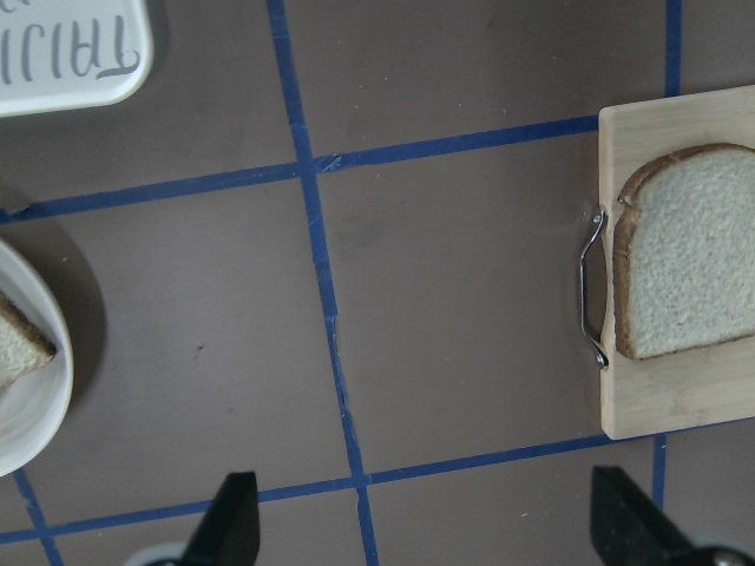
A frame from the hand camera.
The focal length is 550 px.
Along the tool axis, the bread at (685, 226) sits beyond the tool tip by 7.8 in.
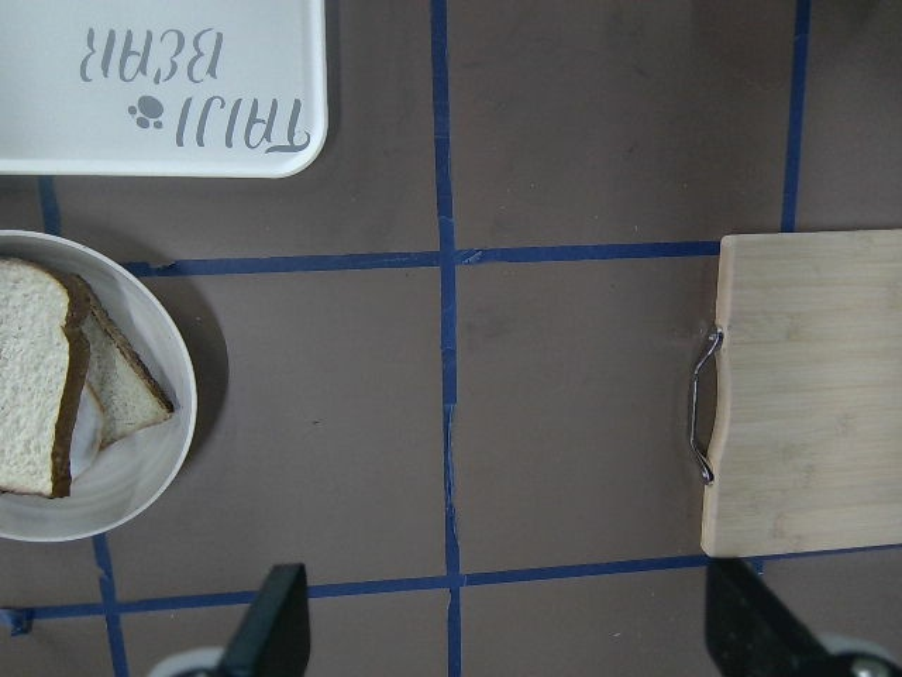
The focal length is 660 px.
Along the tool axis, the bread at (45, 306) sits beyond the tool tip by 9.0 in.
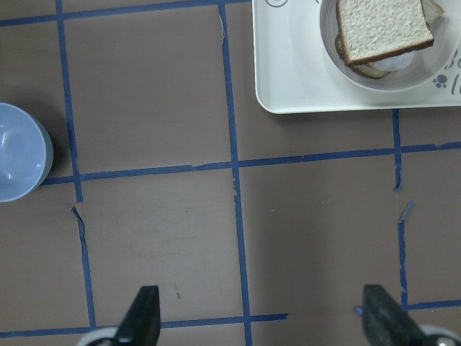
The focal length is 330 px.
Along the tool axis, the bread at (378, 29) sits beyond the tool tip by 11.8 in.
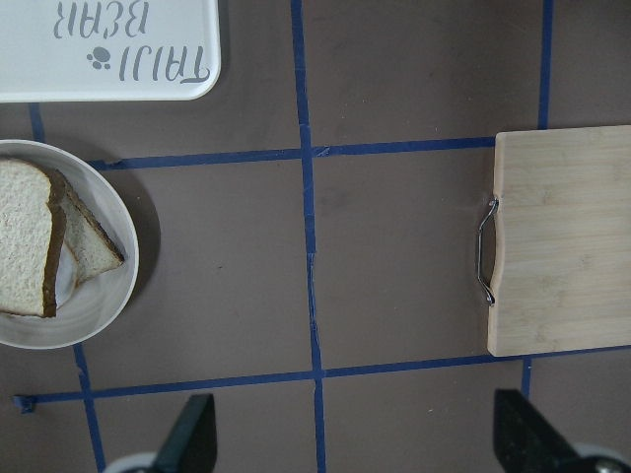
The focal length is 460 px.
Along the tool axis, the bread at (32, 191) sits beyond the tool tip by 9.7 in.
